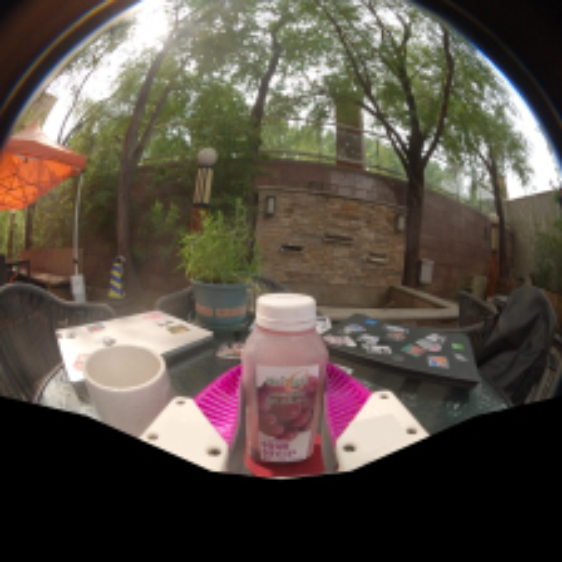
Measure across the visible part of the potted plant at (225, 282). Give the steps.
Physical size: about 25.6 cm
Endpoints: (206, 216), (238, 322)
Apparent size = sqrt((238 - 206)^2 + (322 - 216)^2) = 111 px
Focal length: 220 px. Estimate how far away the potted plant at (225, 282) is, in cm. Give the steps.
Depth = focal length * physical size / apparent size = 220 * 25.6 / 111 = 50.7 cm
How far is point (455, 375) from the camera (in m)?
0.256
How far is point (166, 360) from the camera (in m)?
0.315
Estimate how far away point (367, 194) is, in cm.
313.6
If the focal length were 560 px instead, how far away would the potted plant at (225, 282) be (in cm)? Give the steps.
Depth = focal length * physical size / apparent size = 560 * 25.6 / 111 = 129.2 cm
